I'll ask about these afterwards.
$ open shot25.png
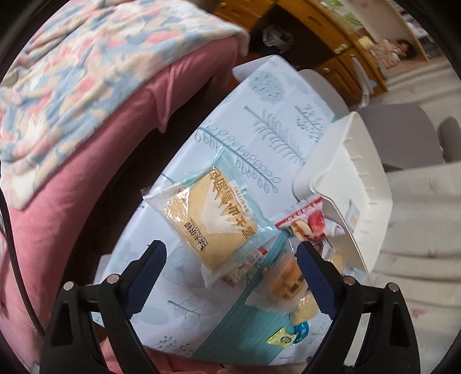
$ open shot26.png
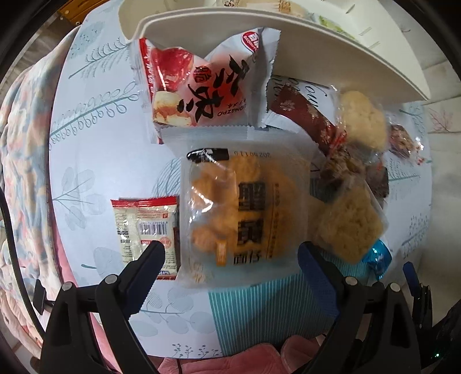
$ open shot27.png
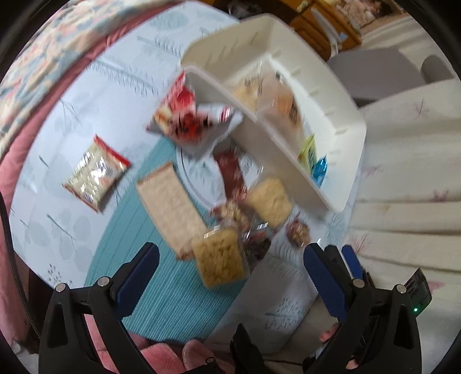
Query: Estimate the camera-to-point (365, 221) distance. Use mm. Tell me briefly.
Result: 328 millimetres.
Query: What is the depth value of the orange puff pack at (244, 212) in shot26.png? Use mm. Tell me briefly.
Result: It's 98 millimetres away.
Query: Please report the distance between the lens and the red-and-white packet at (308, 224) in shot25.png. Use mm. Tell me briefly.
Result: Maybe 249 millimetres.
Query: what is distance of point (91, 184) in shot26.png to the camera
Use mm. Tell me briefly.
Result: Depth: 148 millimetres.
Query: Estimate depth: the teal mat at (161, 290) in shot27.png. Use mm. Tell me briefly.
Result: 217 millimetres from the camera.
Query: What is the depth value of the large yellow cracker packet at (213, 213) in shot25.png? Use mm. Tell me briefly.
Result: The camera is 227 millimetres from the large yellow cracker packet at (213, 213) in shot25.png.
